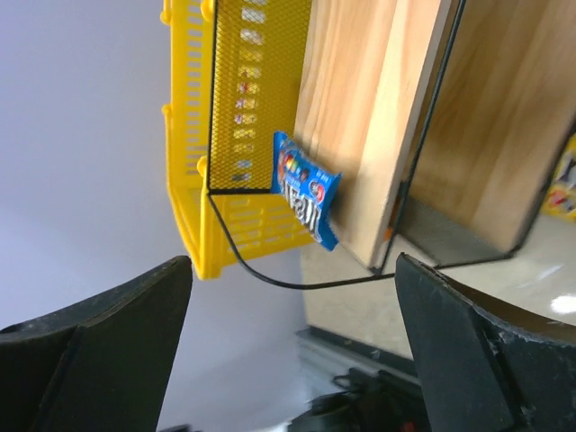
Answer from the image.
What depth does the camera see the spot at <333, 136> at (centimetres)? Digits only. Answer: 28.2
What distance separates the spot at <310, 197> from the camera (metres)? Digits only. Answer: 0.270
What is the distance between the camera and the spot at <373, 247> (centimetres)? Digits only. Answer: 24.6
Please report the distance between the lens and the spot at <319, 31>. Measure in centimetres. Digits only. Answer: 28.8
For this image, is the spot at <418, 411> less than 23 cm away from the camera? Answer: No
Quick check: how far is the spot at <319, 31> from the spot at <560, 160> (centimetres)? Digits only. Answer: 21.6
